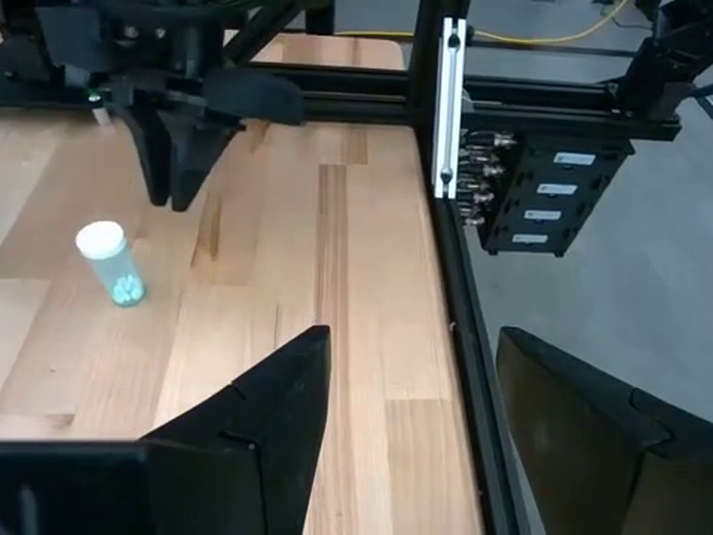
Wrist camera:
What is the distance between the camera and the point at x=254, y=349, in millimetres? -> 327 mm
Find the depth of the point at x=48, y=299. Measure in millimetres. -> 341 mm
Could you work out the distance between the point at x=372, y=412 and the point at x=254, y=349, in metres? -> 0.089 m
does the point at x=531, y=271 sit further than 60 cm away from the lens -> yes
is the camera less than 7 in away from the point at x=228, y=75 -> no
